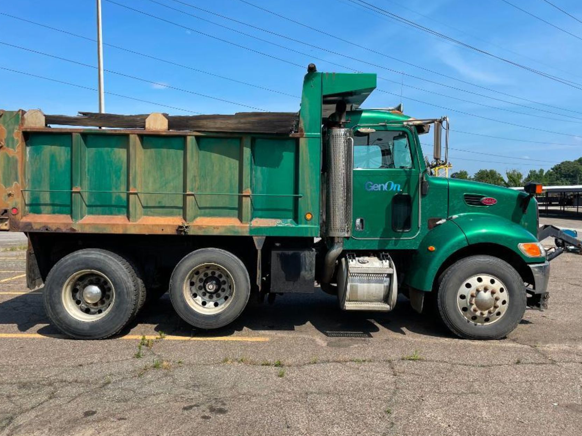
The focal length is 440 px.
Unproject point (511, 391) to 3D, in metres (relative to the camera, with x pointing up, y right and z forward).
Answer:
(-1.55, 1.97, 3.97)

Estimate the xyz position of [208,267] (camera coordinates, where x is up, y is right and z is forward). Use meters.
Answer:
(-0.60, -1.01, 5.30)

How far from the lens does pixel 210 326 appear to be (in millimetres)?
5270

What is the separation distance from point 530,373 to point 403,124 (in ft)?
10.3

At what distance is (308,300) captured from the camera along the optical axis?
24.7 feet

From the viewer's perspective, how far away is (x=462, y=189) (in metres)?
5.78

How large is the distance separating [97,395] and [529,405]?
365 centimetres

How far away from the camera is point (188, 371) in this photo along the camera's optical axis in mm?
4316

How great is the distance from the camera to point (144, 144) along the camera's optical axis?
17.1ft

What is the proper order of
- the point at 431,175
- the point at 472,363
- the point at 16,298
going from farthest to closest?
the point at 16,298
the point at 431,175
the point at 472,363

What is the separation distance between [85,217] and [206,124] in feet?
6.08

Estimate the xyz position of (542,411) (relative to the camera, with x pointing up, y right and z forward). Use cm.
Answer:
(-157, 203, 360)

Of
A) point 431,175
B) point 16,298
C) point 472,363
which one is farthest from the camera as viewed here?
point 16,298

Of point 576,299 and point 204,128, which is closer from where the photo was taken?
point 204,128

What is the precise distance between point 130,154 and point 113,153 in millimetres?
234

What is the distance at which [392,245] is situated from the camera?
18.8 ft

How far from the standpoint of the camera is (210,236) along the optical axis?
17.9 ft

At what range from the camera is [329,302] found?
7.44m

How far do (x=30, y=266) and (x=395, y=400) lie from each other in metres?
4.57

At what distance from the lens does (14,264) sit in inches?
448

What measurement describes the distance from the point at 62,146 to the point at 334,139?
331 centimetres

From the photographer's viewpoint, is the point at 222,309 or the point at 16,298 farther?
the point at 16,298

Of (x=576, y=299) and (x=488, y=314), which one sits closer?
(x=488, y=314)
